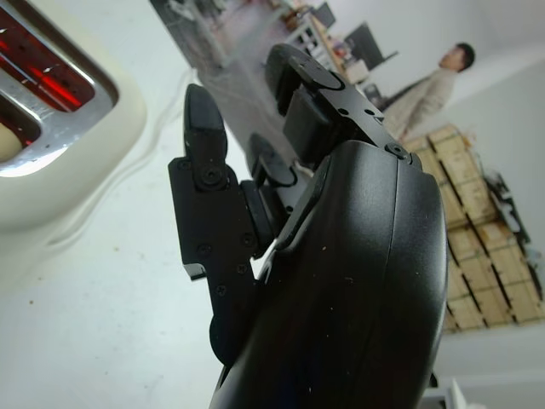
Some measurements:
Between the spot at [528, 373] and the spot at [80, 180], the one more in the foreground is the spot at [80, 180].
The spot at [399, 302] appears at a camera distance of six centimetres.
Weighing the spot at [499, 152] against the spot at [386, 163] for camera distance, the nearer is the spot at [386, 163].
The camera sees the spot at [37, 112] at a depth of eleven centimetres.
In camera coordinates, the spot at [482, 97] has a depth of two hundred forty-three centimetres.
